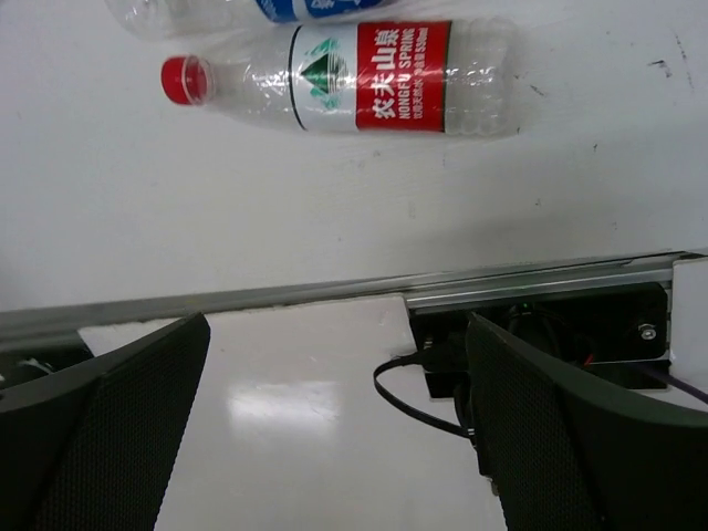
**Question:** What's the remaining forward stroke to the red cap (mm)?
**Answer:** 196 millimeters

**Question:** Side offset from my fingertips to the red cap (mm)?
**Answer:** Left by 108 millimeters

